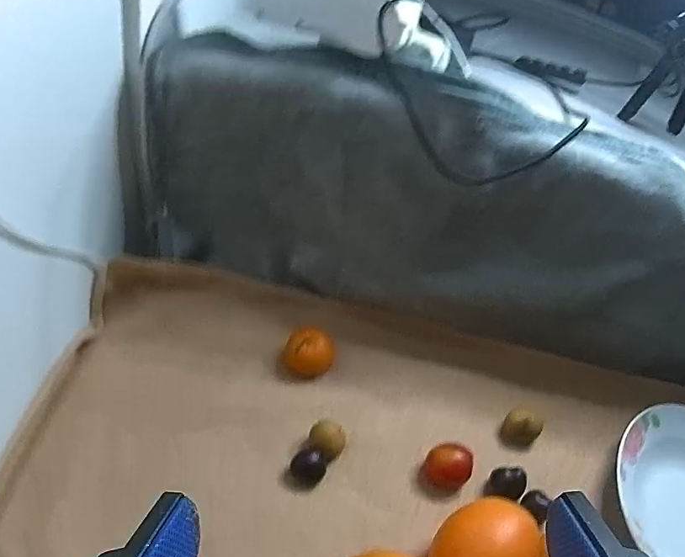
If you measured straight from the red tomato located at [448, 465] to the small mandarin located at [308, 352] with a ruler, what would you get? Give it in centimeters. about 12.6 centimetres
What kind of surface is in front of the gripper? It is a flat surface with a plain tan or light brown covering.
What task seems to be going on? Probably picking up items with a gripper
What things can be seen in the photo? Orange fruits, a red tomato-like fruit, small dark and brownish fruits, a plate, cables, gripper fingers
How much distance separates the camera from the small mandarin located at [308, 352]? Give it in centimeters. about 36.4 centimetres
Identify whichever of the red tomato located at [448, 465] and the point at [487, 32] lies farther from the camera. the point at [487, 32]
